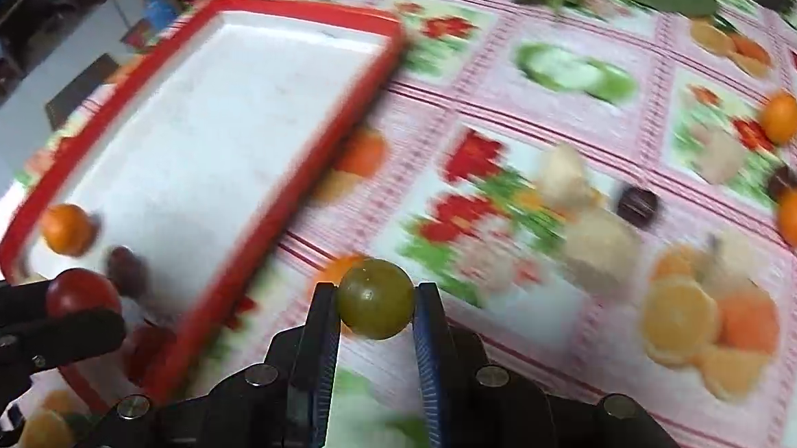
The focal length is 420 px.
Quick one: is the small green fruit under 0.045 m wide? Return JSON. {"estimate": true}
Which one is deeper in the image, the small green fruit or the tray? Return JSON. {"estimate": "tray"}
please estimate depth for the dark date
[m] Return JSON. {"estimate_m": 0.171}
